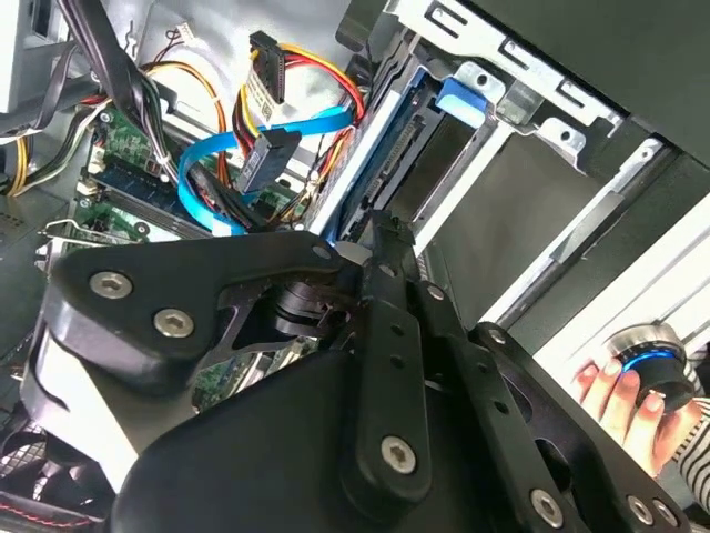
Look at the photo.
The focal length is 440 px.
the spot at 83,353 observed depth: 65 mm
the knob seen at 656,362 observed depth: 372 mm
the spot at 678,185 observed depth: 142 mm
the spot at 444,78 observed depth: 142 mm
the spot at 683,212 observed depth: 146 mm
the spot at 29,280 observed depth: 330 mm
